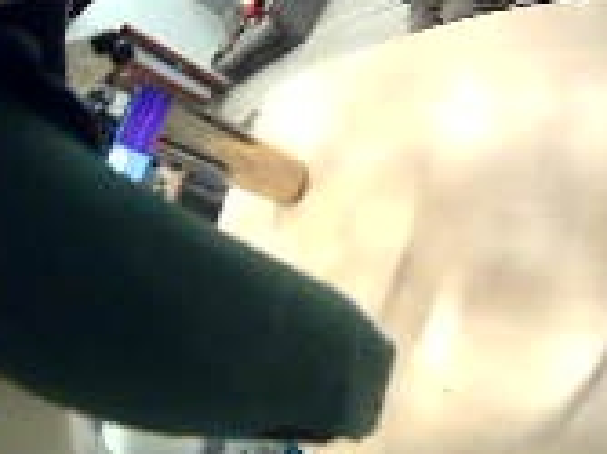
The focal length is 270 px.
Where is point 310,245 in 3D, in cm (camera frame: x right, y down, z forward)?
(1.2, 3.2, 47.7)

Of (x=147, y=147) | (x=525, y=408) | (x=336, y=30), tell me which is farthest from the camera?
(x=336, y=30)

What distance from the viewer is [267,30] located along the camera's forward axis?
249.5 centimetres

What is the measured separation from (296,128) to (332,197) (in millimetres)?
258

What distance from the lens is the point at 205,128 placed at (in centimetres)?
40.7

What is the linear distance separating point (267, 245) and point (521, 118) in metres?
0.51

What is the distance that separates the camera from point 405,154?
14.59 inches

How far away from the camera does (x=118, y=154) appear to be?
1.72 metres

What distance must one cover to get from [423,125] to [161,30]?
4.43 meters

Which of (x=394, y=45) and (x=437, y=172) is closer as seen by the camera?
(x=437, y=172)

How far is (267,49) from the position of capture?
282.1 centimetres

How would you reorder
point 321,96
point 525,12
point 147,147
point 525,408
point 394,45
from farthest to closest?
1. point 147,147
2. point 321,96
3. point 394,45
4. point 525,12
5. point 525,408

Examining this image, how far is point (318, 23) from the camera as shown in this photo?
8.179 ft

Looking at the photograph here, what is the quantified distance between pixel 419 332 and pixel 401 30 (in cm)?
198.3

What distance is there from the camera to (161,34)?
316.1 cm

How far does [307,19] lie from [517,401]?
323.4cm

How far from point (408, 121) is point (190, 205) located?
242.6 centimetres

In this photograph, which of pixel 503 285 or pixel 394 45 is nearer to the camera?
pixel 503 285

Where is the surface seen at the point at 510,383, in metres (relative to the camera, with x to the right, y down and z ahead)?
(0.192, 0.162, 0.199)

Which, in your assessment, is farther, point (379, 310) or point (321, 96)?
point (321, 96)

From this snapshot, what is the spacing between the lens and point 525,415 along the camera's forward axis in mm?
177

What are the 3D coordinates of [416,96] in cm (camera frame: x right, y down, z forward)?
(17.6, -21.0, 38.0)

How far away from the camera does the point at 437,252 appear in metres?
0.30
